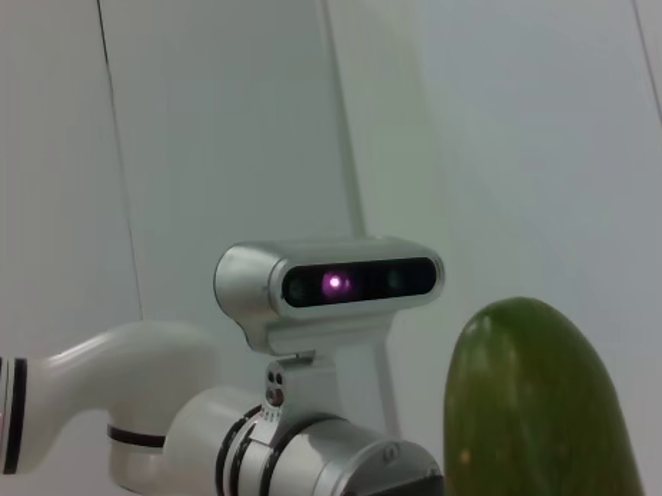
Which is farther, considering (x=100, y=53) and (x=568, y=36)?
(x=100, y=53)

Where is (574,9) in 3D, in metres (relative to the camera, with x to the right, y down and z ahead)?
(0.209, -0.206, 0.745)

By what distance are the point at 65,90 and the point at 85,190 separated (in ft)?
0.56

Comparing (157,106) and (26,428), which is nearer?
(26,428)

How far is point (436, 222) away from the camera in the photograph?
3.649 ft

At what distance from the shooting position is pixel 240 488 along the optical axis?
0.38m

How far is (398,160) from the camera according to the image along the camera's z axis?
4.027 ft

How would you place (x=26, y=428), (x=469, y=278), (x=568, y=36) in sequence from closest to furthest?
1. (x=26, y=428)
2. (x=568, y=36)
3. (x=469, y=278)

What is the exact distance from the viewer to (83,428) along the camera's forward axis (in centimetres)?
138.2

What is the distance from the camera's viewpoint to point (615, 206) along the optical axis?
731 millimetres

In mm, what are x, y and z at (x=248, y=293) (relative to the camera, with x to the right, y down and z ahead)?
(-34, 19, 353)

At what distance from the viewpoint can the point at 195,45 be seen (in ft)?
4.82

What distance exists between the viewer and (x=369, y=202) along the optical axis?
139.0 centimetres

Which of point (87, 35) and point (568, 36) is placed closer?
point (568, 36)

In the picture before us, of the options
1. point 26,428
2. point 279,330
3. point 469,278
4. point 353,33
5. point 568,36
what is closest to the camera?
point 279,330

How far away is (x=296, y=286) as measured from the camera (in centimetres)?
34.6

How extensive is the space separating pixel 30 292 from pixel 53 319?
0.06 metres

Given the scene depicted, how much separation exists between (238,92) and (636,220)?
0.90 m

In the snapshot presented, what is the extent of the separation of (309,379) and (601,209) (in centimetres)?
45.5

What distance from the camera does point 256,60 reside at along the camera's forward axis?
4.854 feet

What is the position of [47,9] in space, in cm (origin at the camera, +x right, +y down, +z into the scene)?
(-46.7, -39.5, 144.7)

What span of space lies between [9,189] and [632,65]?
3.432ft

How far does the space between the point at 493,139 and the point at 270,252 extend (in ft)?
2.01
